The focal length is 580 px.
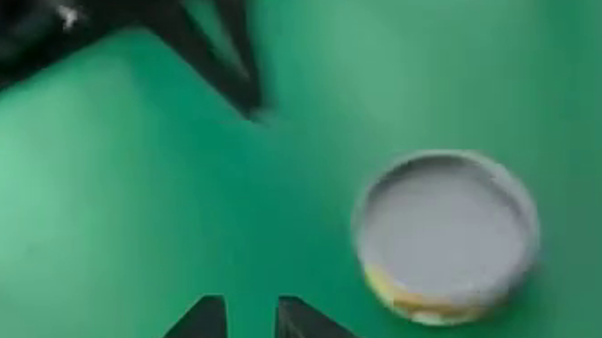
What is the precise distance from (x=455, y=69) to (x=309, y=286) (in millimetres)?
143

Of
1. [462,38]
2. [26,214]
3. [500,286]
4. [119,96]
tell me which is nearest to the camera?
[500,286]

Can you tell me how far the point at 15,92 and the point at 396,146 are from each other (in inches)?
14.74

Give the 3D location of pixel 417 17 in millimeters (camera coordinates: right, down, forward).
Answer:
(66, -89, 370)

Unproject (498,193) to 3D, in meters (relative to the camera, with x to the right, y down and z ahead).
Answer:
(0.075, 0.010, 0.242)

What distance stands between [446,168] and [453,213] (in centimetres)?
1.8

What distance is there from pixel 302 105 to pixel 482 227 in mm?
148

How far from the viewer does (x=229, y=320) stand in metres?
0.276

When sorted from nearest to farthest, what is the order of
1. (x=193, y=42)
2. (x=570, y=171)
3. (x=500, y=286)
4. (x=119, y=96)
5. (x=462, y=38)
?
(x=193, y=42), (x=500, y=286), (x=570, y=171), (x=462, y=38), (x=119, y=96)

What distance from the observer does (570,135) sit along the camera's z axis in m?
0.280

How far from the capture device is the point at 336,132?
0.332 meters

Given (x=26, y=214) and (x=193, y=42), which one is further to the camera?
(x=26, y=214)

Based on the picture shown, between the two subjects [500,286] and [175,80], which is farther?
[175,80]

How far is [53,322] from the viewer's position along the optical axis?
31.7 centimetres

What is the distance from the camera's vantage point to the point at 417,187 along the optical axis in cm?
25.4

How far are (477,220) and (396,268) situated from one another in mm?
37

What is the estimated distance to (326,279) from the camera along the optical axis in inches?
10.77

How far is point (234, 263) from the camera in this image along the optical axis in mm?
299

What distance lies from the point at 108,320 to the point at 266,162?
126 millimetres

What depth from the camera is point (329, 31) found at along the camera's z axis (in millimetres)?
392

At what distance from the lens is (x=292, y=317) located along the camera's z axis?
3.70 inches

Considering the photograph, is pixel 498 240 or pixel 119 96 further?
pixel 119 96

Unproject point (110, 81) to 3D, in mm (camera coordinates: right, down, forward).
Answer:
(-153, -70, 457)
